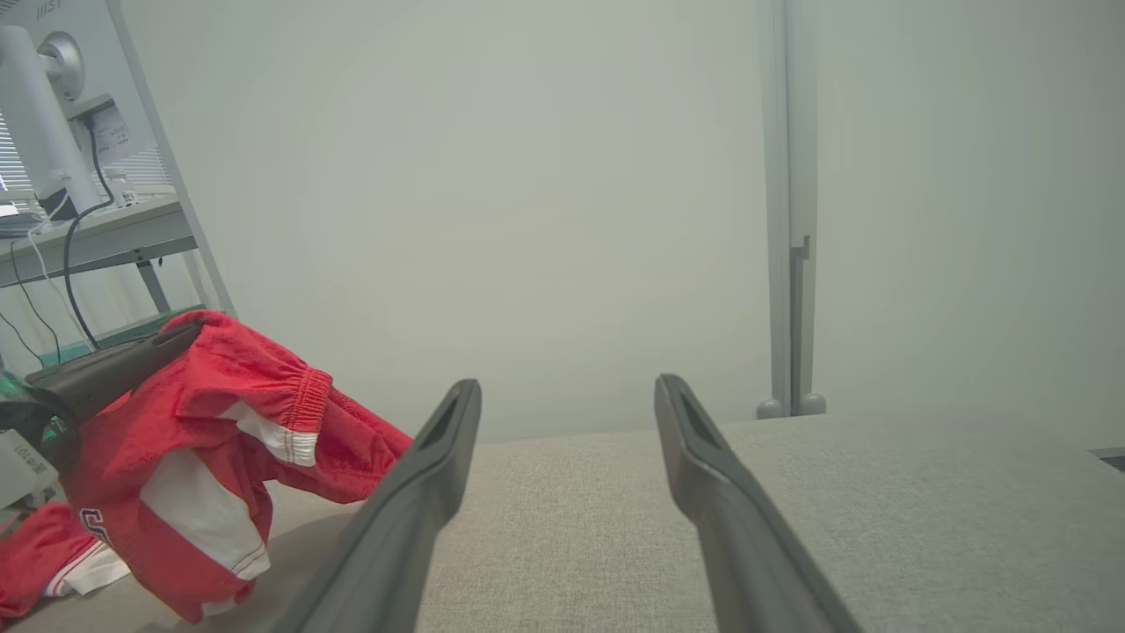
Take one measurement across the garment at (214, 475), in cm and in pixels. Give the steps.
Real span ≈ 14.8 cm
Edge pixels: (133, 573), (306, 364)
Span in the image = √((306 − 133)² + (573 − 364)²) = 271 px
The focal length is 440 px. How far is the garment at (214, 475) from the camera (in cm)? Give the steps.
Distance from the camera = focal length × real span / span in the image = 440 × 14.8 / 271 = 24.0 cm
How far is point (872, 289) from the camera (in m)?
0.640
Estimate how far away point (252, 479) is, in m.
0.281
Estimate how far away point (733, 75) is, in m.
0.575
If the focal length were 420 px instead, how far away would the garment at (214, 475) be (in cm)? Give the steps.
Distance from the camera = focal length × real span / span in the image = 420 × 14.8 / 271 = 22.9 cm
